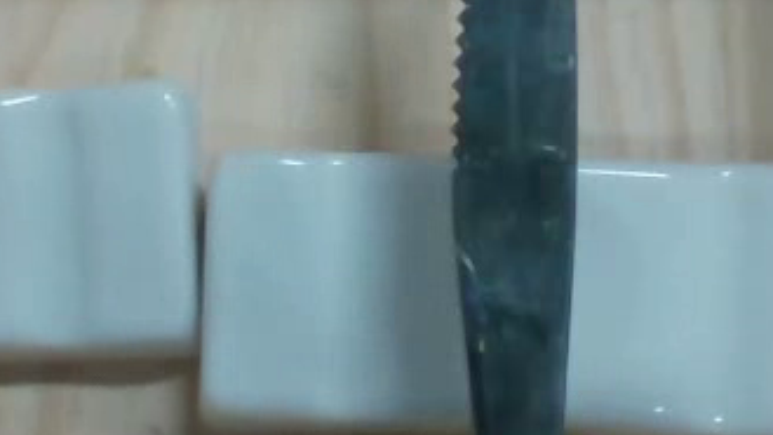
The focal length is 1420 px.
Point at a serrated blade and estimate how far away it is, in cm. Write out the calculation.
Location: (515, 106)
Opposite edges: (457, 142), (575, 145)
Apparent span = √((575 − 457)² + (145 − 142)²) = 118 px
Physical span ≈ 1.4 cm
Depth = focal length × physical span ÷ apparent span = 1420 × 1.4 ÷ 118 = 16.8 cm
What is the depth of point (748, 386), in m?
0.224
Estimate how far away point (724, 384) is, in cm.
22.4
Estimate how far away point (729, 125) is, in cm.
25.2
